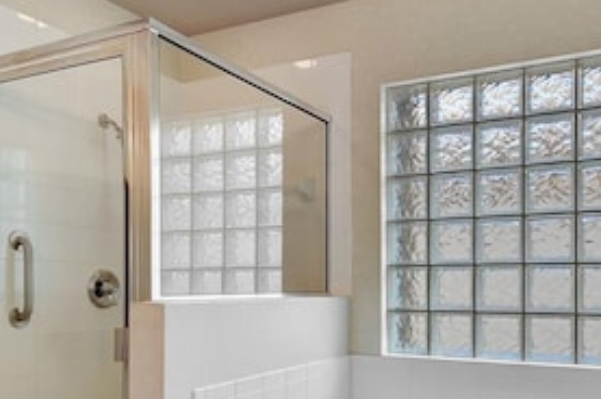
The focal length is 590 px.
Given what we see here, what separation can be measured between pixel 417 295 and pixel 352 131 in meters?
0.83

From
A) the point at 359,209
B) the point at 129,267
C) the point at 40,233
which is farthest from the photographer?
the point at 359,209

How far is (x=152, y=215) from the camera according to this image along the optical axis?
185cm

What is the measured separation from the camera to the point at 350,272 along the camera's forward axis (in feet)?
8.96

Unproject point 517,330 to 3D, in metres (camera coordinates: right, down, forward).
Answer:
(0.90, 0.55, 2.35)

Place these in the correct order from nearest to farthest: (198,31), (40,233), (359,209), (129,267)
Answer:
(129,267) < (40,233) < (359,209) < (198,31)

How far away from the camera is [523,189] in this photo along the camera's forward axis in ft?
7.89

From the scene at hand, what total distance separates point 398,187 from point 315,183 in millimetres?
379

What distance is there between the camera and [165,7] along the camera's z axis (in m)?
3.07

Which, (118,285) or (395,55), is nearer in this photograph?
(118,285)

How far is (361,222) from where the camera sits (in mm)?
2733

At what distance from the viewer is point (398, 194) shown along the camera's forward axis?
2712mm

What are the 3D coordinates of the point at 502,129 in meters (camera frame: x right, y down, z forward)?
(0.86, -0.29, 2.51)

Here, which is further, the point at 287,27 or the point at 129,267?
the point at 287,27

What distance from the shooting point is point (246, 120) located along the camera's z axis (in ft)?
7.75

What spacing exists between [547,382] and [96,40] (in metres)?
2.04

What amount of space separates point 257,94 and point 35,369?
1.33 meters

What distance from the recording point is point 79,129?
2.12 m

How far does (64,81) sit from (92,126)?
203mm

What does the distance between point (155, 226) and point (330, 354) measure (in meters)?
1.07

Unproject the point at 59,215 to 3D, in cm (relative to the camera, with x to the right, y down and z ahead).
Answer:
(-84, 7, 216)

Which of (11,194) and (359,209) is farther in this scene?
(359,209)

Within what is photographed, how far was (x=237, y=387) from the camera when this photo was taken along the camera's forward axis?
6.40 feet
